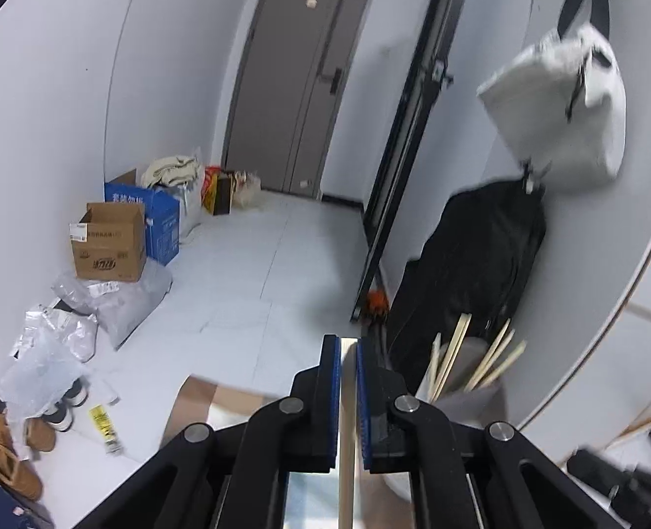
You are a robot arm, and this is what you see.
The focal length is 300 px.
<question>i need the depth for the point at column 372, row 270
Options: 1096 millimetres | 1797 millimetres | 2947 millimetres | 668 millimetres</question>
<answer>1096 millimetres</answer>
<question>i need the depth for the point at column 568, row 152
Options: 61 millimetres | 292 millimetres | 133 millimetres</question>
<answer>292 millimetres</answer>
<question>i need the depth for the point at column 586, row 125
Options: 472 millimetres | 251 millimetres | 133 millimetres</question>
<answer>251 millimetres</answer>
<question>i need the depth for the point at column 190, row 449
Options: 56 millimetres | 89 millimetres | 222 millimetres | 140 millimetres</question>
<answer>56 millimetres</answer>
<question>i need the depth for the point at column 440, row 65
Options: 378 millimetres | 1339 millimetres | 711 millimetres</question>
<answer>711 millimetres</answer>
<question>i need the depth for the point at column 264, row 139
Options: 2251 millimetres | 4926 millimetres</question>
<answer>2251 millimetres</answer>
